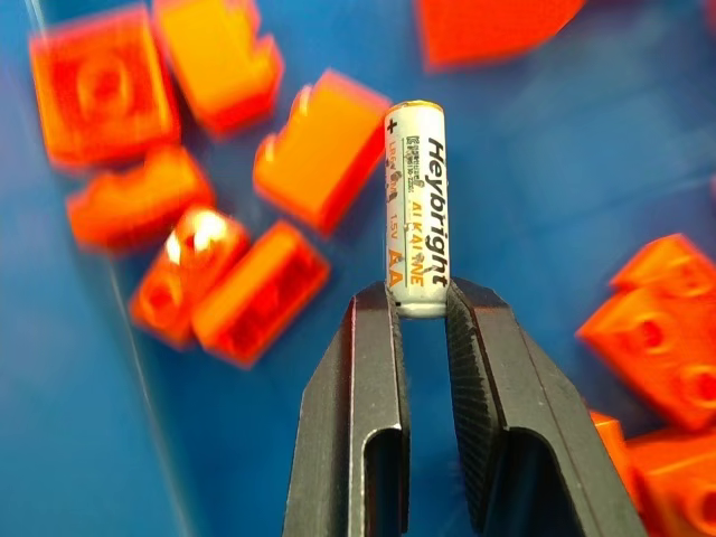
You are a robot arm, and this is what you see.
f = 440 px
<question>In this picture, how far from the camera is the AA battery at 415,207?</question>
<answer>99 mm</answer>
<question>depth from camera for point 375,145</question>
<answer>116 mm</answer>
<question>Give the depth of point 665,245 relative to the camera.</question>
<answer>115 mm</answer>
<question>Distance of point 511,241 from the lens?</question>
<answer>124 mm</answer>
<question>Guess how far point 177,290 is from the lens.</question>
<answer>107 mm</answer>
